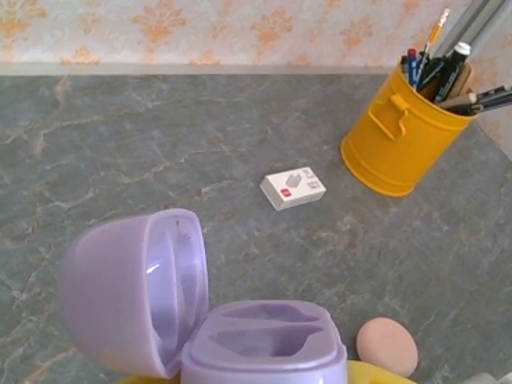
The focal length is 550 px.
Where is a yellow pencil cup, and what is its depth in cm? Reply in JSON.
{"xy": [402, 133], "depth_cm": 51.2}
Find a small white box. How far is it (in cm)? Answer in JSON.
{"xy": [293, 187], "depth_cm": 49.6}
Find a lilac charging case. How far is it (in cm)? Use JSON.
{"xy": [260, 363], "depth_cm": 6.2}
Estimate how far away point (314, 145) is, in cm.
57.8
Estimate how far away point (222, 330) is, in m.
0.076
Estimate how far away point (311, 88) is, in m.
0.652
